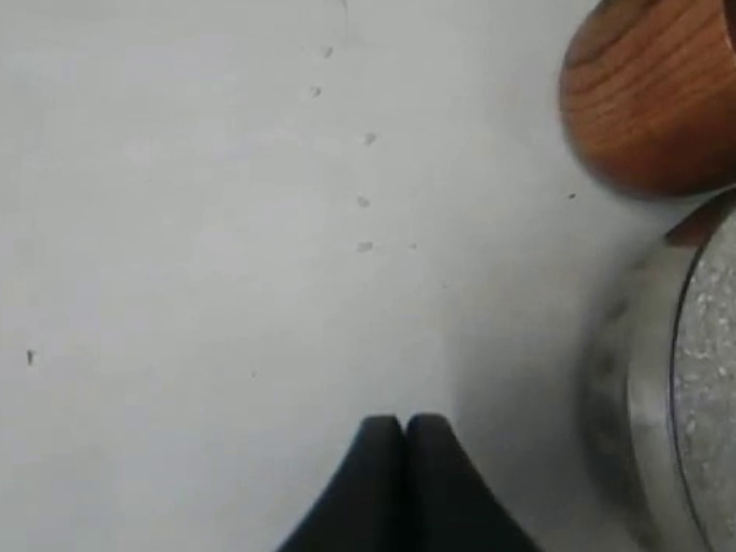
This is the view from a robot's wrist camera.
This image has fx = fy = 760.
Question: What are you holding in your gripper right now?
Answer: Nothing

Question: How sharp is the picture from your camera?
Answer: It is somewhat soft and blurry, with little fine detail.

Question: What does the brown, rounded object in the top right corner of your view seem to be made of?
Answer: Wood, judging by its grain

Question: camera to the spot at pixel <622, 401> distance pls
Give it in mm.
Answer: Approx. 209mm.

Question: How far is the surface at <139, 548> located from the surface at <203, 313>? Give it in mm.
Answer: Approx. 62mm.

